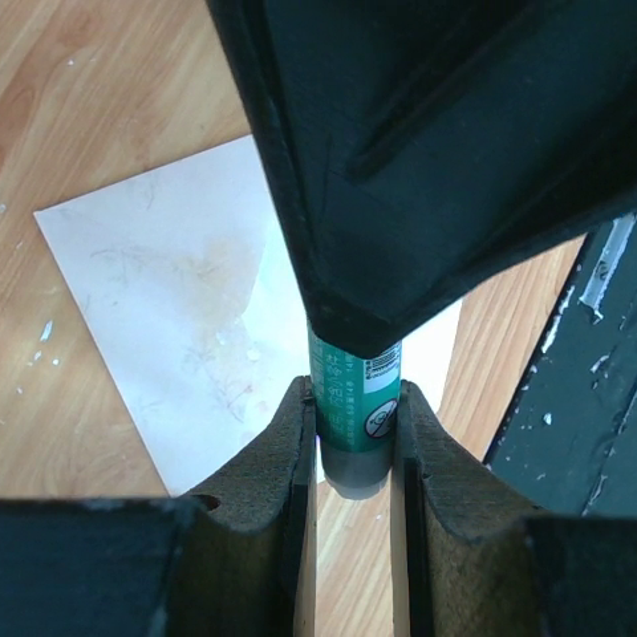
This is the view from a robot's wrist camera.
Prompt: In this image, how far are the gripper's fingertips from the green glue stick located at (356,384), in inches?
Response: I estimate 1.5 in.

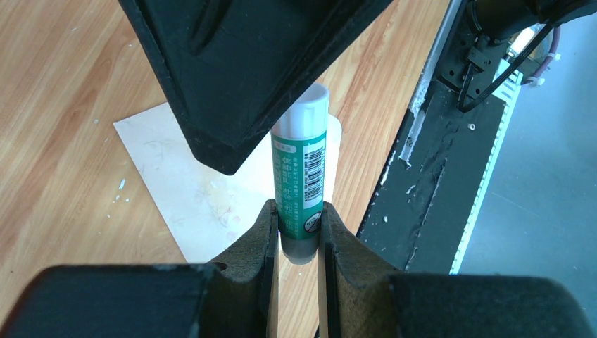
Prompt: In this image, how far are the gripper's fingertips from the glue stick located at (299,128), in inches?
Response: I estimate 2.5 in.

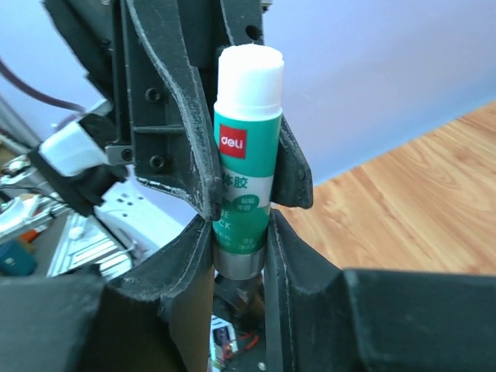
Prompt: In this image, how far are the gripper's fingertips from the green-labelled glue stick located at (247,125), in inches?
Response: I estimate 2.5 in.

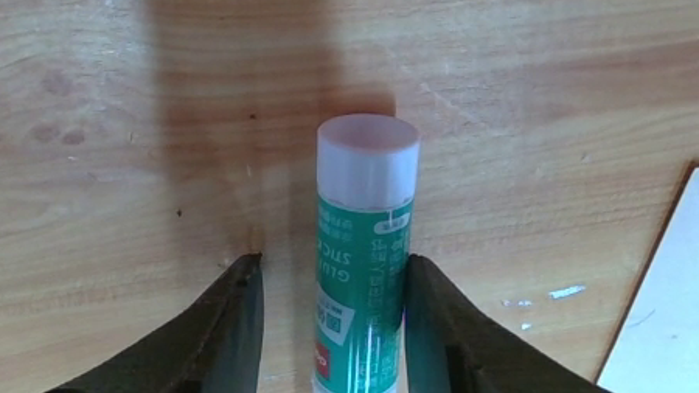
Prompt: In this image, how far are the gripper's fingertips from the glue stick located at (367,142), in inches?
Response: I estimate 1.4 in.

